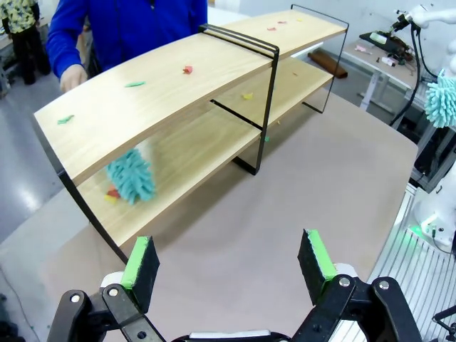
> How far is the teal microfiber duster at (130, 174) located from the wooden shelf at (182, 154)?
134 millimetres
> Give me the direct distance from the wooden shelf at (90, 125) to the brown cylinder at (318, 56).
2730 millimetres
